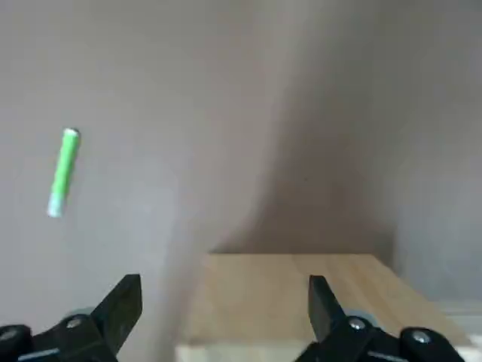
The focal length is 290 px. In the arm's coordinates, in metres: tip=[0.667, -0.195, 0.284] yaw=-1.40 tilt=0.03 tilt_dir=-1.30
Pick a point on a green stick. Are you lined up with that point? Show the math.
Green stick: at (65, 173)
Spot straight below the gripper: (234, 197)
Error right in the picture ≈ -0.240 m
Error up in the picture ≈ 0.036 m
Picture right, in the arm's axes = (cos(yaw), sin(yaw)) = (cos(-1.40), sin(-1.40)) = (0.170, -0.985)
Picture up, in the arm's axes = (-sin(yaw), cos(yaw)) = (0.985, 0.170)
Move = error right × picture right + error up × picture up = -0.240 × (0.170, -0.985) + 0.036 × (0.985, 0.170) = (-0.005, 0.243) m
New position = tip + move = (0.667, -0.195) + (-0.005, 0.243) = (0.662, 0.048) m
Length of the move = √((-0.005)² + 0.243²) = 0.243 m
Lined up (within 0.02 m)? 0.243 ≥ 0.02, so no
